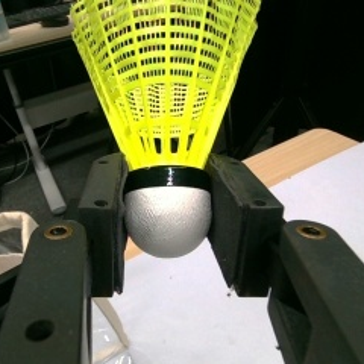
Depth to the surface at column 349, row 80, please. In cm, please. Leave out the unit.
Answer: 124.5
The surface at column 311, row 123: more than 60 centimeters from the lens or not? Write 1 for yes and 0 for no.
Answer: 1
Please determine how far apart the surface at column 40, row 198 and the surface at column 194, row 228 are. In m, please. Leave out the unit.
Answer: 1.558
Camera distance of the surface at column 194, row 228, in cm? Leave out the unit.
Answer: 9.1
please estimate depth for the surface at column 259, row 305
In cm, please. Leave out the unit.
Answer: 34.7
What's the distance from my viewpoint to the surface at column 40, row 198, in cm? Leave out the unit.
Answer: 149.3
